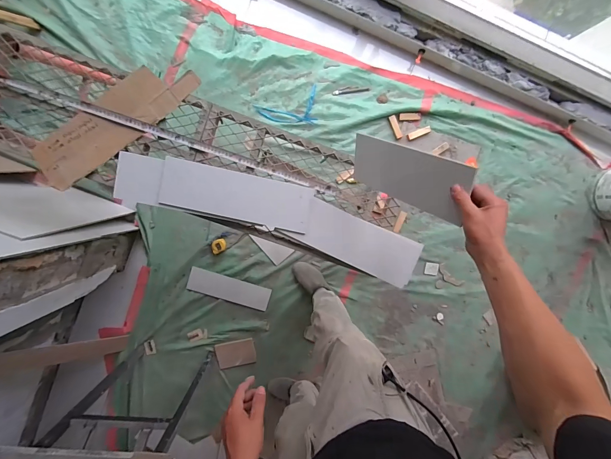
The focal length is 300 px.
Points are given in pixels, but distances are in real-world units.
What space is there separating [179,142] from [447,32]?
125.9cm

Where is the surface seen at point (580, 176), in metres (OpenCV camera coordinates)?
(1.369, -0.264, 1.511)

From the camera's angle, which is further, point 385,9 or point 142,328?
point 142,328

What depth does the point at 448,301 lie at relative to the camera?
1564 mm

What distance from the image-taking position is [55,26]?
1371 mm

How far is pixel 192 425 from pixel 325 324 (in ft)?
3.519

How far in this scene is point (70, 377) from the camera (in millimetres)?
1514

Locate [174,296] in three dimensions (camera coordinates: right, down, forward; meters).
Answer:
(-0.648, 0.329, 1.497)

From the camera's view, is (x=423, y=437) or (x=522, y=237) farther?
(x=522, y=237)

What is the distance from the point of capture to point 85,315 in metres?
1.513

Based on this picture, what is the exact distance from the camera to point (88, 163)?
0.817 meters

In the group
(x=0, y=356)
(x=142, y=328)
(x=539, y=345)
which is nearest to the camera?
(x=539, y=345)

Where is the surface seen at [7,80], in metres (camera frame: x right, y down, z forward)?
(-0.795, -0.396, 0.810)

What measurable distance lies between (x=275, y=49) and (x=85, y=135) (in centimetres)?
90.2

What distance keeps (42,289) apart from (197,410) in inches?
36.73

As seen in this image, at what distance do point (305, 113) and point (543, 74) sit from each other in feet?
3.594

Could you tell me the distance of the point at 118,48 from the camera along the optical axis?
1.380 metres

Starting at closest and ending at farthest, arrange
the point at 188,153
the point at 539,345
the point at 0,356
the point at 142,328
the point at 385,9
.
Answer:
the point at 539,345, the point at 188,153, the point at 0,356, the point at 385,9, the point at 142,328

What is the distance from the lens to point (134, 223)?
4.635ft

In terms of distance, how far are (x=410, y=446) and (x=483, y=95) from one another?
1.533 meters

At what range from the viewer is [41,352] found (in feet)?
4.252

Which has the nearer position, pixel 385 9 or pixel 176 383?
pixel 385 9

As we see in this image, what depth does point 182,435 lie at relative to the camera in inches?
57.61
